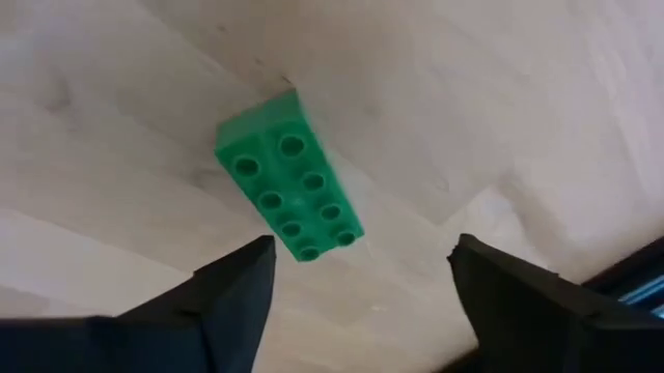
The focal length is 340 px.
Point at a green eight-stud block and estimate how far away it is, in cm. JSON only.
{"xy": [291, 192], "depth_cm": 10.5}
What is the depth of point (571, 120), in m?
0.148
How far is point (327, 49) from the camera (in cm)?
11.0
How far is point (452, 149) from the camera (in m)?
0.146
